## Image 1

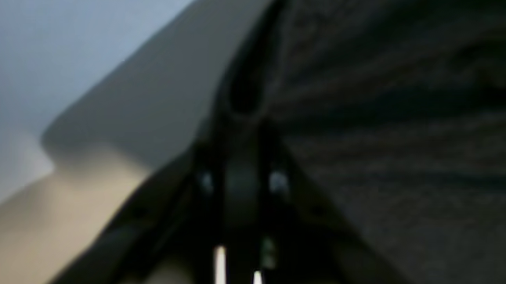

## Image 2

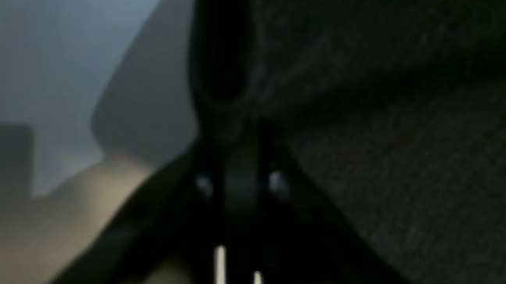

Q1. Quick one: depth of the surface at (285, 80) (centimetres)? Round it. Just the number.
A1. 13

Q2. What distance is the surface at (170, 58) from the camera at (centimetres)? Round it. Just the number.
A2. 13

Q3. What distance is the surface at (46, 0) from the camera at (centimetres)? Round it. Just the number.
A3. 12

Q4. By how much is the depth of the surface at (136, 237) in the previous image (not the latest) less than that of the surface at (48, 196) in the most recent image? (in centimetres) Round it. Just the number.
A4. 6

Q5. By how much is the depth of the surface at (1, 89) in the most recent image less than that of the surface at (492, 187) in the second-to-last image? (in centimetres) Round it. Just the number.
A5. 3

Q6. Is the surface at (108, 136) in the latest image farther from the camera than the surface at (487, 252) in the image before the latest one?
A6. No

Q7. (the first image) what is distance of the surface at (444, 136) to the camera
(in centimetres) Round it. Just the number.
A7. 15

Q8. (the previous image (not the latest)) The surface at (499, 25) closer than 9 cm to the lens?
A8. No

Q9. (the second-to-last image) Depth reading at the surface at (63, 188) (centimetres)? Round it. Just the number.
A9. 12

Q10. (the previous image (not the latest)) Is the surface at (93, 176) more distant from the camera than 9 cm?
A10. Yes

